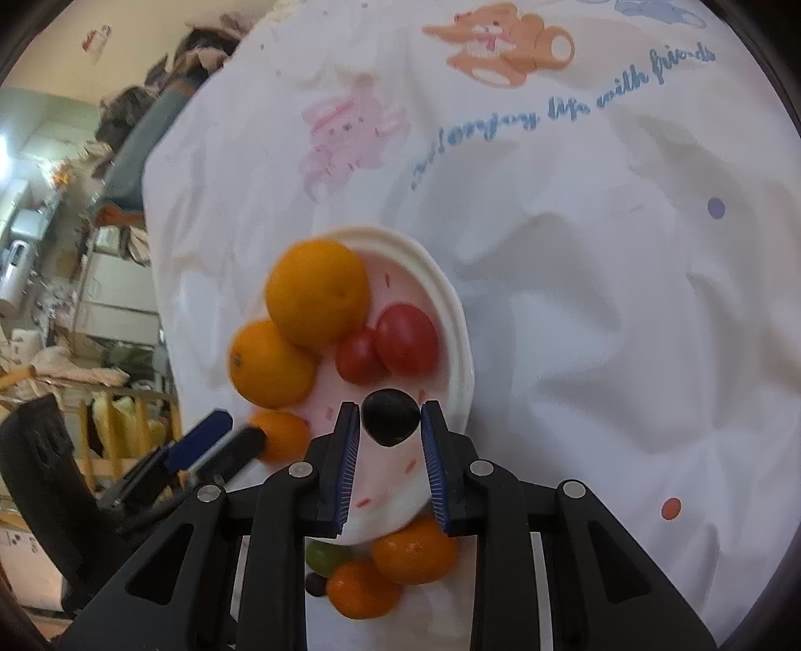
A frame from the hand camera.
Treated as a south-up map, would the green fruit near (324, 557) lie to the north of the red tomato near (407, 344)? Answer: yes
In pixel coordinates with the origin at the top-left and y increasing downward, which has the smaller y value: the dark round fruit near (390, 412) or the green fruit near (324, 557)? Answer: the dark round fruit
